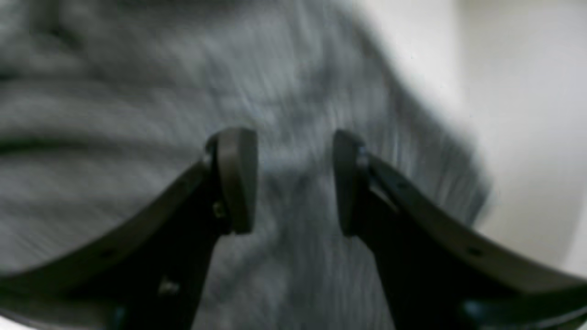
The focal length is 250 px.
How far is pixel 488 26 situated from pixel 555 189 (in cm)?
11.4

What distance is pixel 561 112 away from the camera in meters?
0.162

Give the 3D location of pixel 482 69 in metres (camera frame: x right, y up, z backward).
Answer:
(0.124, 0.063, -0.163)

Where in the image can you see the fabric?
(138,92)

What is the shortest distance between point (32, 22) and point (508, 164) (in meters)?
0.287

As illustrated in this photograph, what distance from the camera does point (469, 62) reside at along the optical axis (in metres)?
0.163

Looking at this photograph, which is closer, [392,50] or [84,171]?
[84,171]

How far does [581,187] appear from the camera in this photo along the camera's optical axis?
15.5cm

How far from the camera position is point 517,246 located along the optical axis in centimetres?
14.7

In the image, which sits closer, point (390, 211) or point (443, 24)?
point (390, 211)

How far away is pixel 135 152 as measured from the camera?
0.419 ft

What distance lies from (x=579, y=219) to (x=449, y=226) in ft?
0.548

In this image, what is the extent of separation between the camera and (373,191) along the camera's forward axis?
8.0 centimetres

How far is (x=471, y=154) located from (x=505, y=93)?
0.050 m

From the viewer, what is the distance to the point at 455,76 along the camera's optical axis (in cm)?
16.2

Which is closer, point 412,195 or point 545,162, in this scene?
point 412,195

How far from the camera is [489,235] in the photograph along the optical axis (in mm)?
148

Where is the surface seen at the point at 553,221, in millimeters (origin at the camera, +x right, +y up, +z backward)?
(158, -34, -151)
